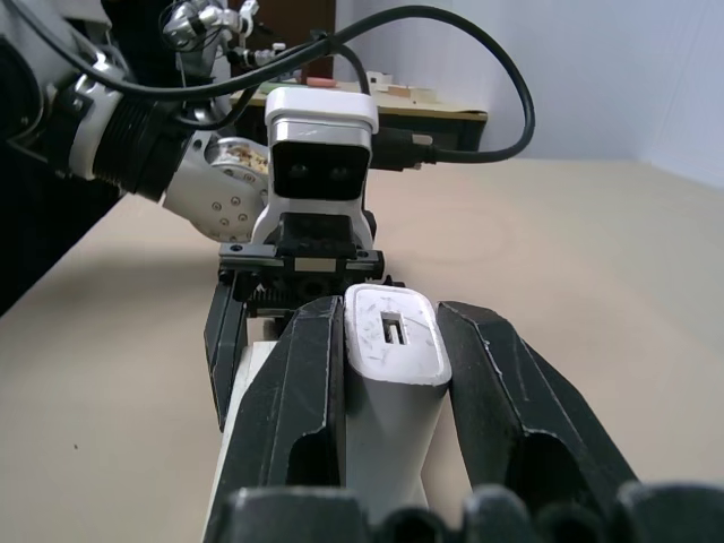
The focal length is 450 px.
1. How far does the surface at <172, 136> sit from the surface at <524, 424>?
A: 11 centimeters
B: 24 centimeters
B
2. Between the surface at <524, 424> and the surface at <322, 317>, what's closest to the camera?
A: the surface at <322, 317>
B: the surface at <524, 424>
B
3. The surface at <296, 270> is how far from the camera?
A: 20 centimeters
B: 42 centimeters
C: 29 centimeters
A
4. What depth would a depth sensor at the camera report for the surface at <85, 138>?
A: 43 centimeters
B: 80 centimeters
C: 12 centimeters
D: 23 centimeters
D
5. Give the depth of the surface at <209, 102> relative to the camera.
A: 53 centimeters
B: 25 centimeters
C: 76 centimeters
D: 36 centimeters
B
